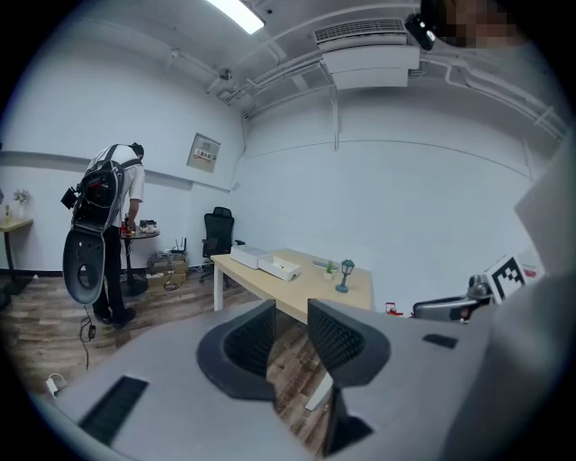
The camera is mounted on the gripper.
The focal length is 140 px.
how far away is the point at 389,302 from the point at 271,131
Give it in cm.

About 283.7 cm.

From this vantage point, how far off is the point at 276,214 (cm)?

The camera is 182.8 cm from the point at 276,214.

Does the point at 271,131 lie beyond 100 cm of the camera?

yes

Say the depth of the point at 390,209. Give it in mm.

Around 1090 mm.

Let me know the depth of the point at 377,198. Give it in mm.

It's roughly 1159 mm from the lens.

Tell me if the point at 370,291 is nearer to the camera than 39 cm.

no

